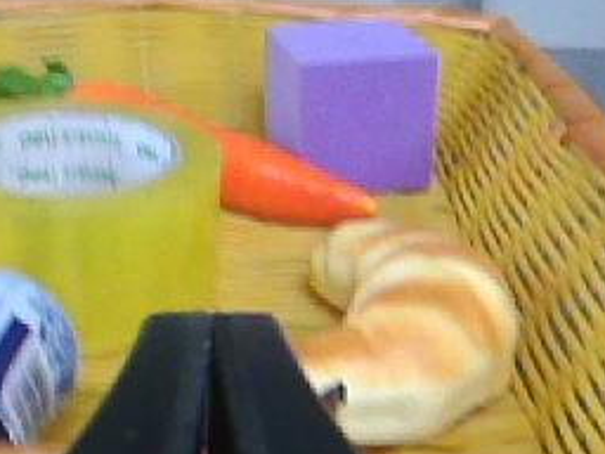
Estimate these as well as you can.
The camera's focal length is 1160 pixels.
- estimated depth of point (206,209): 0.390 metres
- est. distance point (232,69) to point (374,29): 0.081 metres
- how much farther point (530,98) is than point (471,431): 0.133 metres
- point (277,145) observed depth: 0.507 metres
